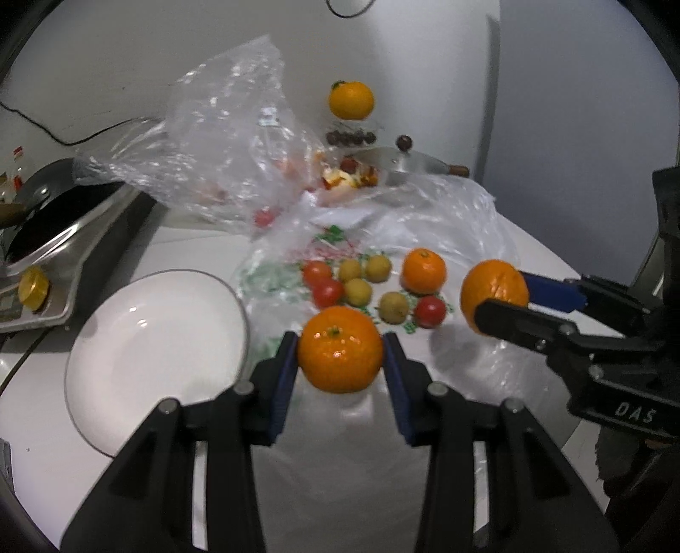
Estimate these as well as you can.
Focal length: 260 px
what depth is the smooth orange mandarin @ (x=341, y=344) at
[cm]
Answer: 10.3 centimetres
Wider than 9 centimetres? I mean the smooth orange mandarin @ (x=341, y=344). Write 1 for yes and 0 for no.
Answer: 0
